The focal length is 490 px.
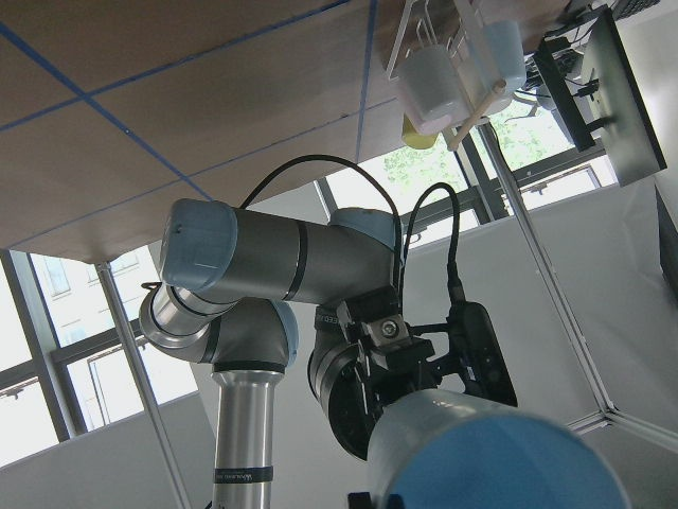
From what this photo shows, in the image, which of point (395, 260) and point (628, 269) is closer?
point (395, 260)

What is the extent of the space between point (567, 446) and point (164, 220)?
1179 mm

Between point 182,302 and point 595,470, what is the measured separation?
41.8cm

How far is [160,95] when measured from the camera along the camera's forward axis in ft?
2.249

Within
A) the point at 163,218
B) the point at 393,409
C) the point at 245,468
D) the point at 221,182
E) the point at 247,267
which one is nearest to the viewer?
the point at 393,409

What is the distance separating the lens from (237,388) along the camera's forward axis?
0.644m

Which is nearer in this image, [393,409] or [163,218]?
[393,409]

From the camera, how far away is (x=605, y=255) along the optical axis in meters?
2.686

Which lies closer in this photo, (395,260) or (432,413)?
(432,413)

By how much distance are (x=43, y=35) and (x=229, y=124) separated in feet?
1.230

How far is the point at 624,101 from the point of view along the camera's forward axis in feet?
3.151

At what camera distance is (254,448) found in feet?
2.053

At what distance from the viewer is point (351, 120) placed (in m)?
1.062

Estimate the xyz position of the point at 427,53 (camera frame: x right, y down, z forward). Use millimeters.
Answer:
(121, -280, 677)

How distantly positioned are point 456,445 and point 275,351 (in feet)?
1.579

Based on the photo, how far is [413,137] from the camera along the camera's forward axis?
81.7 centimetres

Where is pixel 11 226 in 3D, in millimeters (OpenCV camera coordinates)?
(-612, -58, 914)

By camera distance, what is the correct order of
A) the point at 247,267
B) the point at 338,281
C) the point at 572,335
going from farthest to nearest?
the point at 572,335, the point at 338,281, the point at 247,267

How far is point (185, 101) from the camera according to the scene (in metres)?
0.724

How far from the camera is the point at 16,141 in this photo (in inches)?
25.81

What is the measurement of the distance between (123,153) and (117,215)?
306 millimetres

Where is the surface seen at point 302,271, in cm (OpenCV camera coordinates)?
(-3.4, 1.3, 44.7)

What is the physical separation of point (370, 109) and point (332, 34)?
35.1cm
